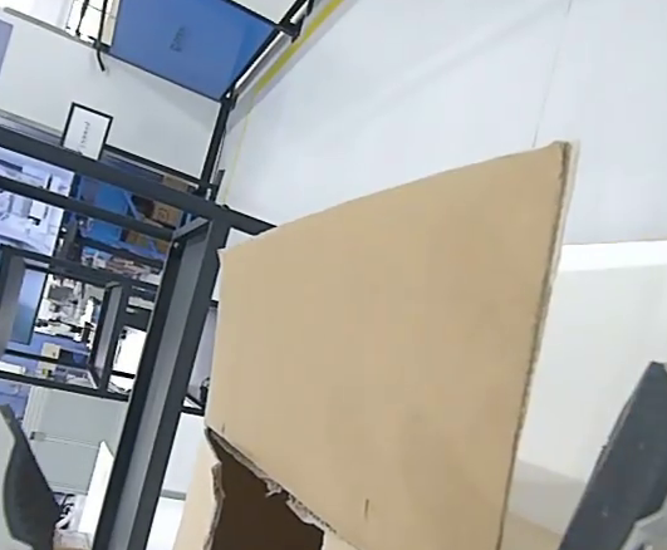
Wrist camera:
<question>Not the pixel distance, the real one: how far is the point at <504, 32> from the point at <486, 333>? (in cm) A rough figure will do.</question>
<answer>roughly 176 cm</answer>
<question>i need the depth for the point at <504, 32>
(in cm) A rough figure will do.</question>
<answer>Roughly 171 cm from the viewpoint.</answer>
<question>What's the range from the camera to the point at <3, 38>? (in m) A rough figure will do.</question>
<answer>Roughly 3.77 m.</answer>
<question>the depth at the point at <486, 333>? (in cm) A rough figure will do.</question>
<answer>About 14 cm.</answer>
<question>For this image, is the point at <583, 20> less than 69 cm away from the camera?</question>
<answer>No</answer>
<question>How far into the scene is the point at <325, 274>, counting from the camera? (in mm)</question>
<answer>I'd estimate 239 mm.</answer>
